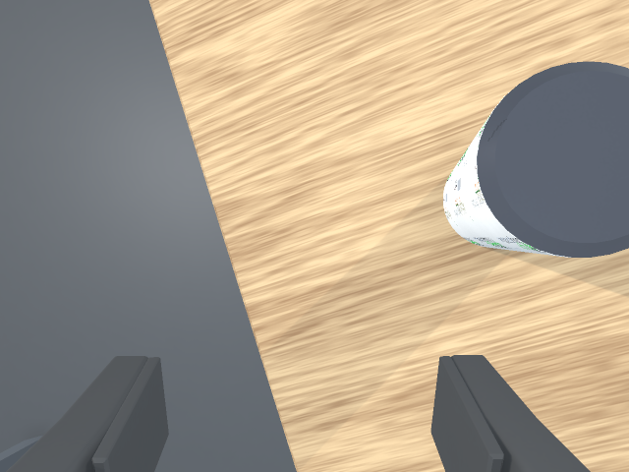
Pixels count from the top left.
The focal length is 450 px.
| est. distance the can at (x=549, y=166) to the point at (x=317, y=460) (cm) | 22.2 |
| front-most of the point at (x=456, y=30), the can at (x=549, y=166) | can at (x=549, y=166) |
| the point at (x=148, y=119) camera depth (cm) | 132.6 |
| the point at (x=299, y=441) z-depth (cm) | 27.0 |
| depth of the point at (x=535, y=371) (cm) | 24.4 |
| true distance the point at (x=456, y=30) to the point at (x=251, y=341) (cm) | 111.8 |
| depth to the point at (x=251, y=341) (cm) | 125.9 |
